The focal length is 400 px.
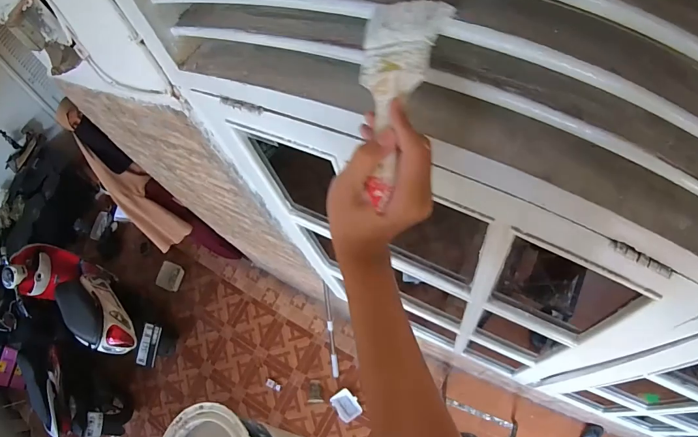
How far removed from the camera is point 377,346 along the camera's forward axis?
343 millimetres

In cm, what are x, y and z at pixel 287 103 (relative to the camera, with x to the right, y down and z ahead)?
(-8.3, -15.3, 52.0)

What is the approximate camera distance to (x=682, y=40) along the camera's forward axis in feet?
0.602

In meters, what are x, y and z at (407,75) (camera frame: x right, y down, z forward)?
(0.045, -0.117, 0.310)

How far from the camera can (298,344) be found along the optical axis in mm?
2349

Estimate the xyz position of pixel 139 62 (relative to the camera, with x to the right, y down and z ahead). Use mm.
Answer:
(-411, -308, 664)

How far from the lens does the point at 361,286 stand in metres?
0.349

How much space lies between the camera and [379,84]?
0.320 m

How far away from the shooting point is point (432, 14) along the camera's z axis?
303 millimetres

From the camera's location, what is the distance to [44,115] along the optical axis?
269.1cm

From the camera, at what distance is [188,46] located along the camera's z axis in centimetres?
57.3

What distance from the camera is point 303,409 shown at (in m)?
2.165
